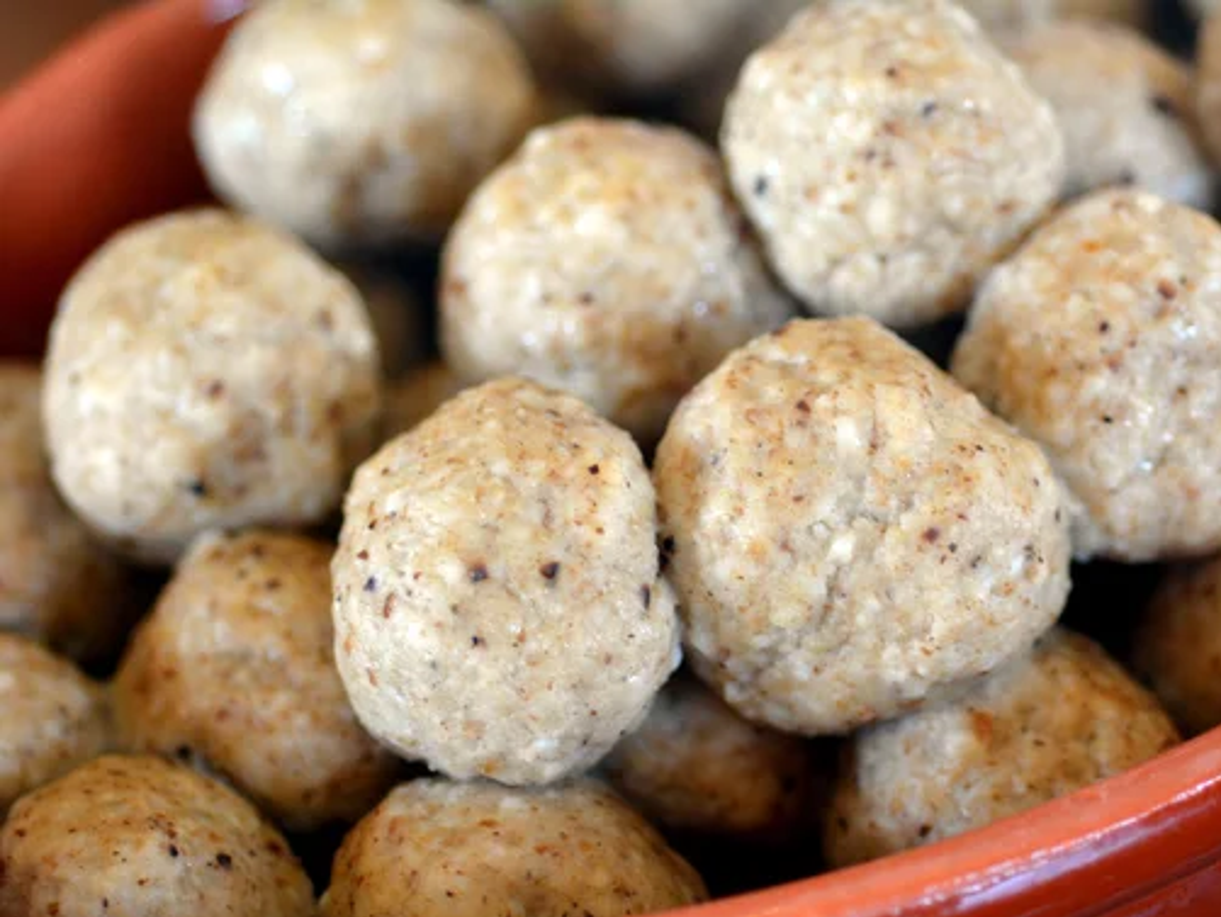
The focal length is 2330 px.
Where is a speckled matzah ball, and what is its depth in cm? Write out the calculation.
Location: (854, 529)
Endpoints: (689, 397), (1010, 655)
Apparent span = sqrt((1010 - 689)^2 + (655 - 397)^2) = 412 px
Actual span: about 3.8 cm
Distance = focal length * actual span / apparent span = 2330 * 3.8 / 412 = 21.5 cm
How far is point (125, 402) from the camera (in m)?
0.238
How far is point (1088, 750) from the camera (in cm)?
22.1
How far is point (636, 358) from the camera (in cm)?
24.0
